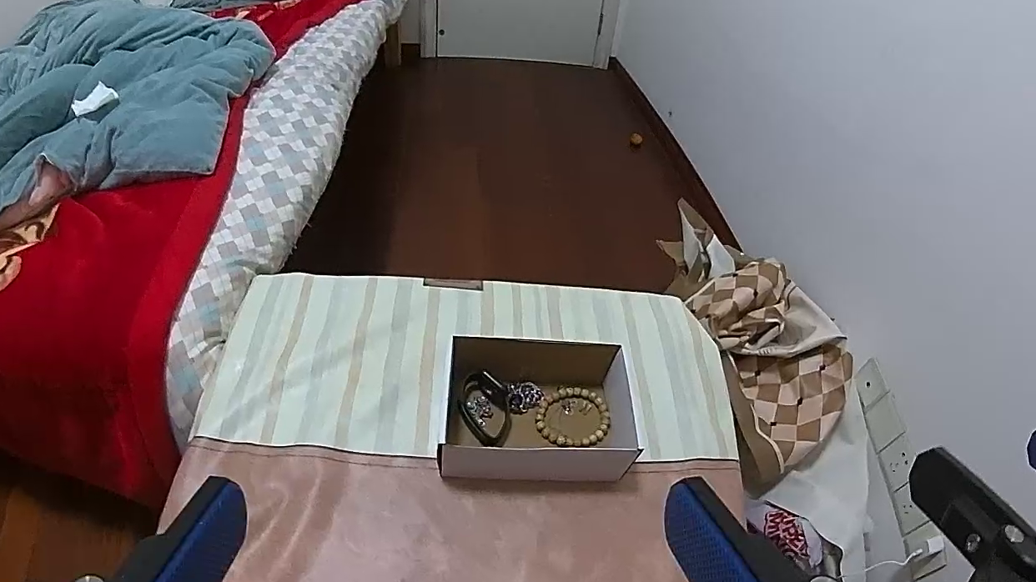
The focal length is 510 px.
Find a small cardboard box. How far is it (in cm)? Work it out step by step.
Position in the image: (553, 364)
Edge pixels: (538, 481), (545, 341)
Size in pixels = sqrt((545 - 538)**2 + (481 - 341)**2) = 140 px
Actual size ~ 13.8 cm
Distance = focal length * actual size / size in pixels = 510 * 13.8 / 140 = 50.3 cm
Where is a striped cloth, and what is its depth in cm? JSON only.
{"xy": [325, 361], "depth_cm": 55.5}
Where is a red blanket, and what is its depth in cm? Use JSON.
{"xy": [29, 342], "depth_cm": 50.1}
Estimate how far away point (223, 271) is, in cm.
60.9
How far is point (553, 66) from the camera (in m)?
2.250
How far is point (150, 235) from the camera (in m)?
0.604
